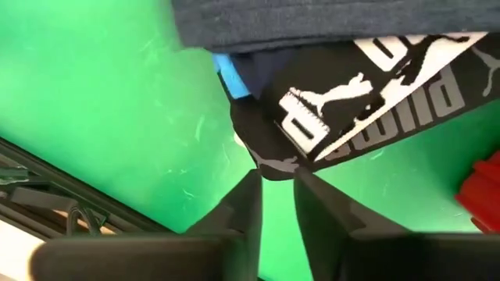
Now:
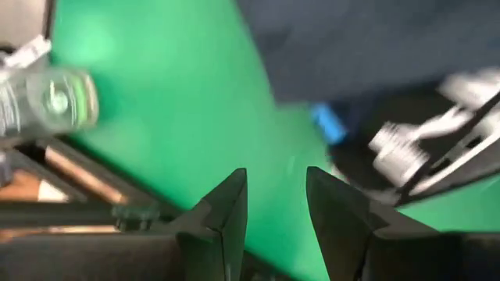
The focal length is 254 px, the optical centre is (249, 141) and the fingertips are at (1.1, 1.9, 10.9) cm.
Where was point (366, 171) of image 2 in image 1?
[271, 138]
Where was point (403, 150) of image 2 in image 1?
[310, 115]
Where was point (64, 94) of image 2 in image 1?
out of view
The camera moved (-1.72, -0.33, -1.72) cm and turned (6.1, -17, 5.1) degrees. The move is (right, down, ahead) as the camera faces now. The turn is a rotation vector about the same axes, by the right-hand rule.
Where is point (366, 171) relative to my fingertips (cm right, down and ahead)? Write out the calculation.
In image 1: (271, 138)
Lens distortion: small, but the shift is too small to rely on once the turn is undone
Estimated depth ≈ 15.0 cm
Right of the camera = (x − centre x) × depth ÷ focal length = (366 − 249) × 15.0 ÷ 254 = 6.9 cm
Down from the camera = (y − centre y) × depth ÷ focal length = (171 − 141) × 15.0 ÷ 254 = 1.8 cm
Offset = (right, down, depth) − fingertips = (6.9, 1.8, 15.0) − (1.1, 1.9, 10.9) = (5.8, -0.1, 4.1) cm
Between the fingers? no
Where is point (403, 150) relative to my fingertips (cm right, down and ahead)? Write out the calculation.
In image 1: (310, 115)
Lens distortion: too large to triangulate
Estimated depth ≈ 12.5 cm
Right of the camera = (x − centre x) × depth ÷ focal length = (403 − 249) × 12.5 ÷ 254 = 7.6 cm
Down from the camera = (y − centre y) × depth ÷ focal length = (150 − 141) × 12.5 ÷ 254 = 0.4 cm
Offset = (right, down, depth) − fingertips = (7.6, 0.4, 12.5) − (1.1, 1.9, 10.9) = (6.5, -1.5, 1.6) cm
Between the fingers? no
